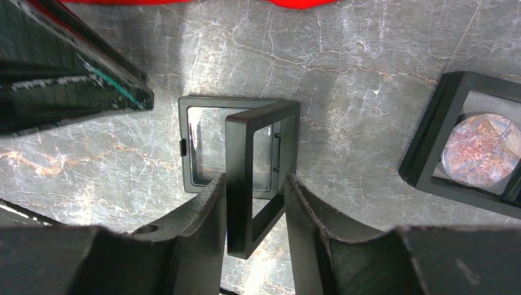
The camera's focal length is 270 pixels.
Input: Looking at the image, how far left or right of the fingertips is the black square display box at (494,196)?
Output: Right 14.2 centimetres.
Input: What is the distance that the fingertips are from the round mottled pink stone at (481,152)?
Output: Approximately 13.1 centimetres.
